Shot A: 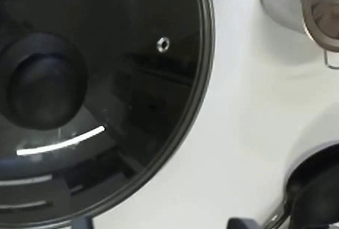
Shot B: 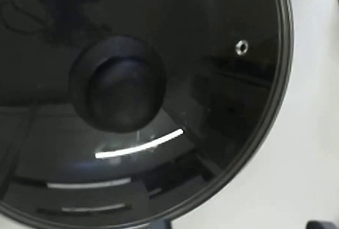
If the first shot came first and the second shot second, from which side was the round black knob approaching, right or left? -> Left.
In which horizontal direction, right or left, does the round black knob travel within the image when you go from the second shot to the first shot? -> Left.
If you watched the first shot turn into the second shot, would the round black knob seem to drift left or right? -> Right.
